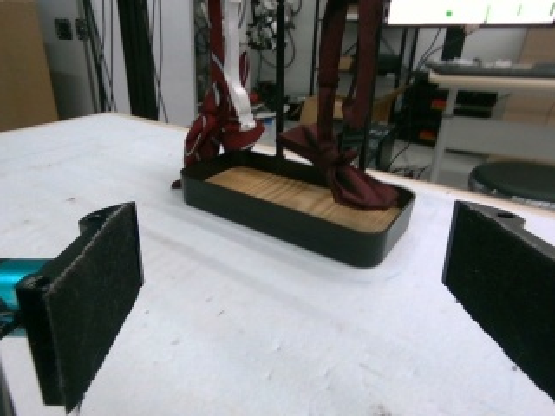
is the camera less than 1100 mm away from the spot at (78, 111)
Answer:
no
depth check: the spot at (255, 162) vs the tray @ (293, 227), which is farther
Answer:
spot at (255, 162)
Tell me which of the spot at (193, 49) and the white strap @ (235, 59) sits nearer to the lens.
Answer:
white strap @ (235, 59)
Camera-to-spot at (443, 364) range, in mm? Number only.
Answer:
200
What distance separates the spot at (217, 285) from the camera, in mm? Number only.
Answer:
250
